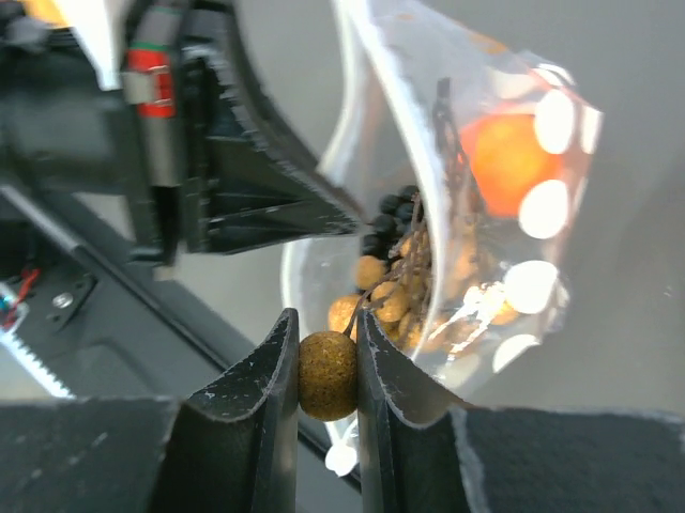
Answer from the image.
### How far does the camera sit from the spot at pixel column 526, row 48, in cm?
36.5 centimetres

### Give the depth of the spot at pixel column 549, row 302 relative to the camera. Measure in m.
0.339 metres

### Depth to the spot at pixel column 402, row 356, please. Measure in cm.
9.9 centimetres

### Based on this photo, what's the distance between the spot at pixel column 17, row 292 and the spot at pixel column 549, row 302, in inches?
20.3 inches

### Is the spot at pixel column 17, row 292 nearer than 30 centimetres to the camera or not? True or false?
false

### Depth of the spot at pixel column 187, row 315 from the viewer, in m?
0.405 metres

